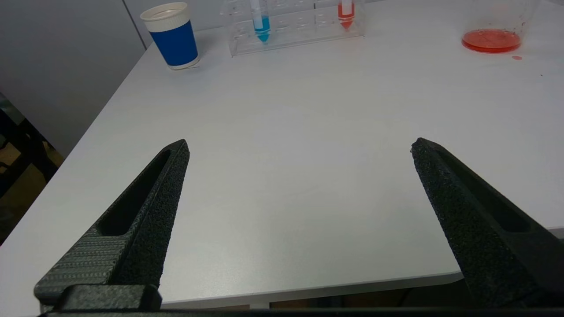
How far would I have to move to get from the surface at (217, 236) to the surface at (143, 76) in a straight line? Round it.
I get 40 cm.
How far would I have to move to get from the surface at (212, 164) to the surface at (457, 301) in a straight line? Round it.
I get 25 cm.
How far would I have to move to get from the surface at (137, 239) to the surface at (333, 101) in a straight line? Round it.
I get 33 cm.
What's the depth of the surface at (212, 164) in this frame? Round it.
That's 31 cm.
